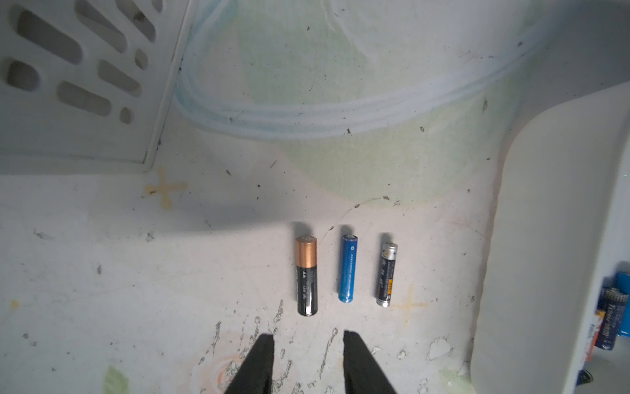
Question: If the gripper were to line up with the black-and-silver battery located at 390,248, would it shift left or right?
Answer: right

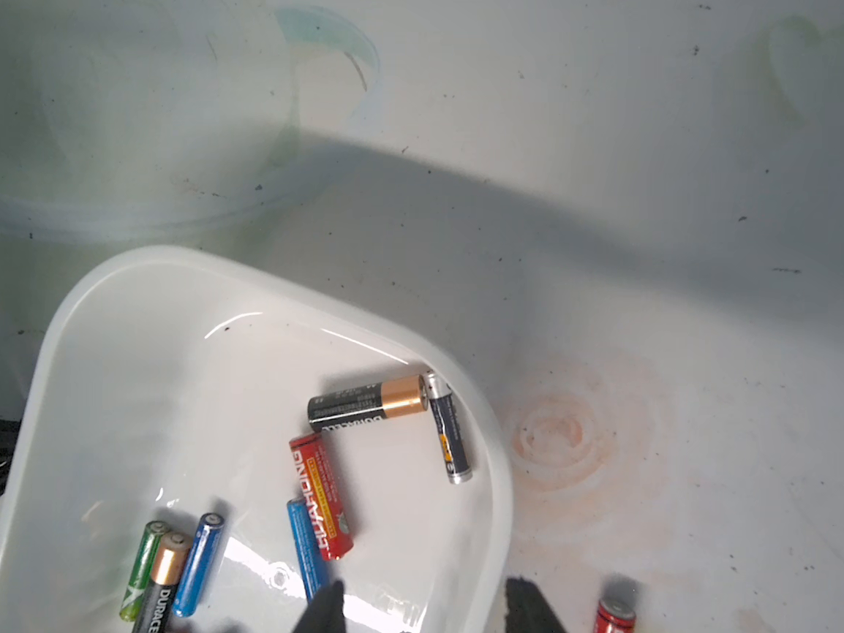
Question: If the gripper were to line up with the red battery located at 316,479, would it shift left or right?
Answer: left

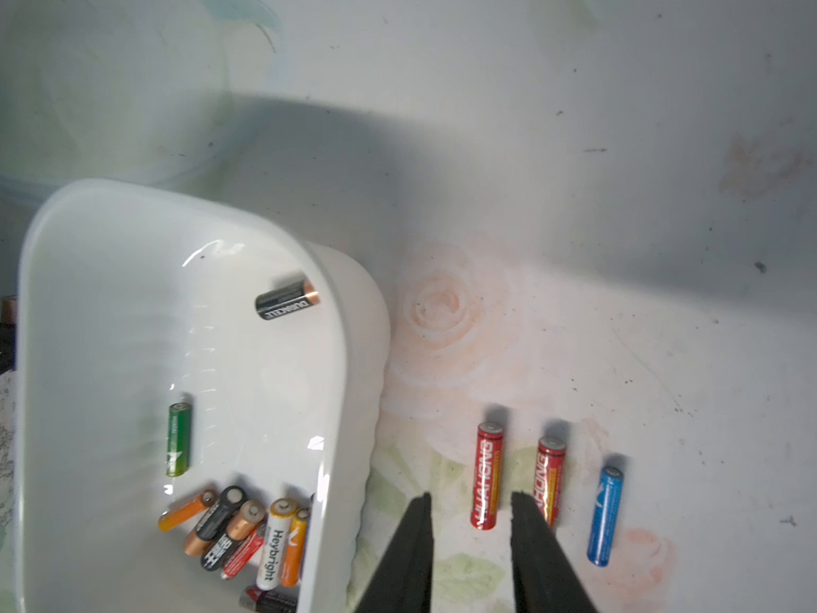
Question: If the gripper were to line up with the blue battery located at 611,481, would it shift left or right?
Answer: right

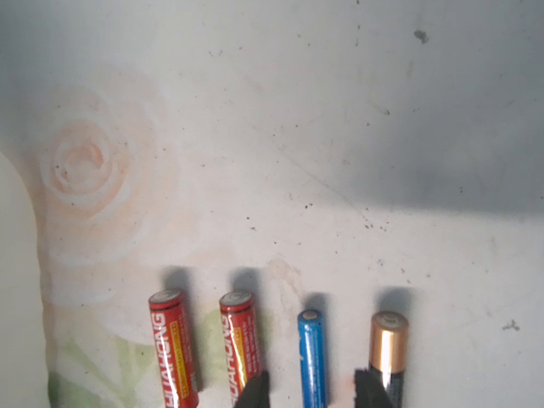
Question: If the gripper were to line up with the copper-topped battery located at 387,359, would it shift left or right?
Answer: right

